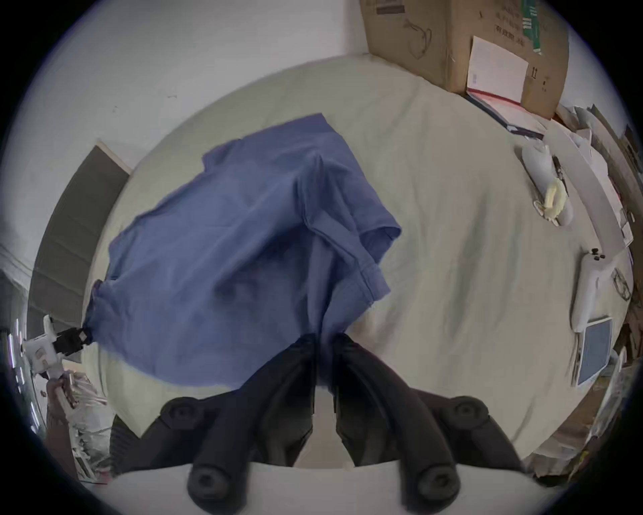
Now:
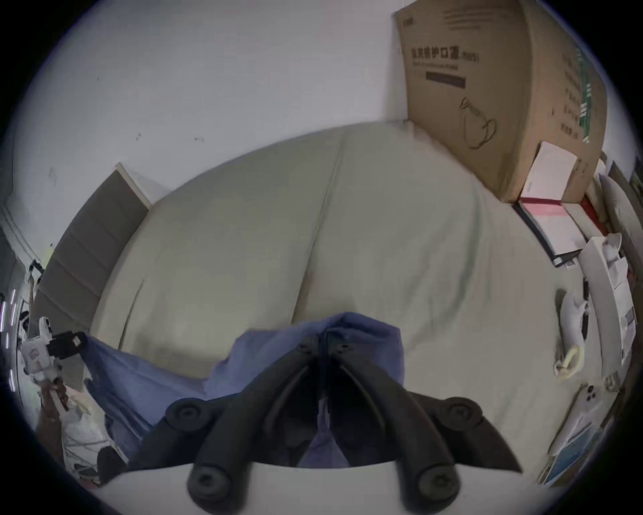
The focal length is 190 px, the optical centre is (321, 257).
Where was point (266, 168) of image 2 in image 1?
[233, 101]
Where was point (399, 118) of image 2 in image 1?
[359, 52]
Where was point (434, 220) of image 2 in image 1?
[371, 95]
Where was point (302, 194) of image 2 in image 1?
[261, 104]
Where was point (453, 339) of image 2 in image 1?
[388, 153]
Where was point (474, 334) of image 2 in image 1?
[412, 151]
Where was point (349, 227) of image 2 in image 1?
[295, 109]
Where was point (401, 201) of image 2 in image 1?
[343, 90]
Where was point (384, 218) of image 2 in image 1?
[325, 100]
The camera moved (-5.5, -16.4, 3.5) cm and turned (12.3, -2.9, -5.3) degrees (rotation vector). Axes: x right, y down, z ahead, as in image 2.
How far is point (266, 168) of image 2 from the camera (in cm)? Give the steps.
Same point in image 1: (233, 101)
Lens distortion: too large to triangulate
Depth ≈ 54.0 cm
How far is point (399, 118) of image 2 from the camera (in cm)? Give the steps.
Same point in image 1: (359, 52)
Lens distortion: too large to triangulate
Depth ≈ 62.6 cm
